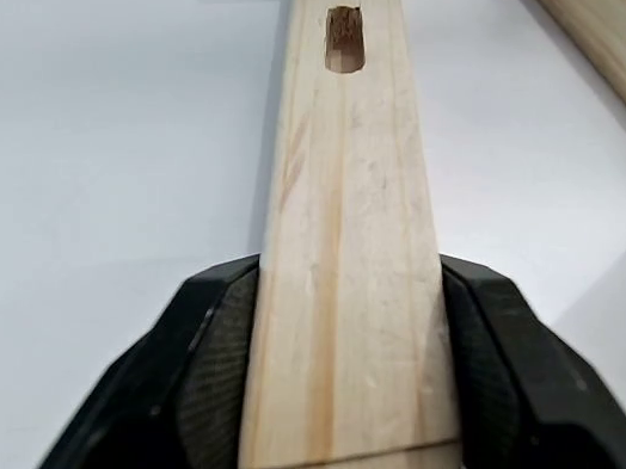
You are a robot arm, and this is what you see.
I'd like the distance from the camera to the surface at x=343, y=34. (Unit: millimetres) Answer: approx. 136 mm
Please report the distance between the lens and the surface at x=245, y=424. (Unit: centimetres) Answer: approx. 6.9 cm
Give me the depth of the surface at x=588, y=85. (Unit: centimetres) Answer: approx. 14.8 cm
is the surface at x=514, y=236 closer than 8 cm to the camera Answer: nope
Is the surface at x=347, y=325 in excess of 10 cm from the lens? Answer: nope
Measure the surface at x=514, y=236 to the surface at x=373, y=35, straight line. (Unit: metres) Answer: approx. 0.084 m
